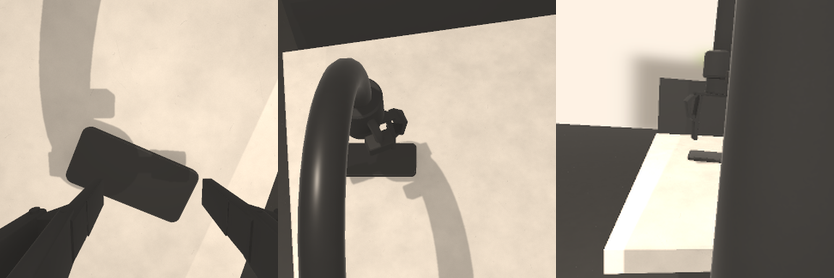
point (116, 84) z distance from camera = 0.162 metres
dist the phone at (132, 174) to point (122, 183) = 0.015 metres
depth of the phone at (132, 174) = 0.165 metres
